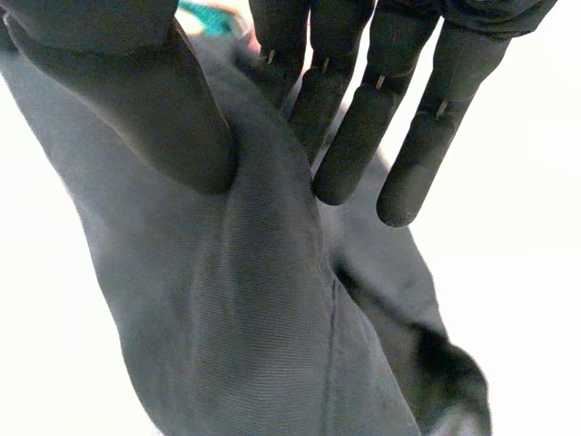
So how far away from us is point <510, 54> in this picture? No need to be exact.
0.59 meters
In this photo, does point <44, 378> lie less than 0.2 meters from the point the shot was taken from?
no
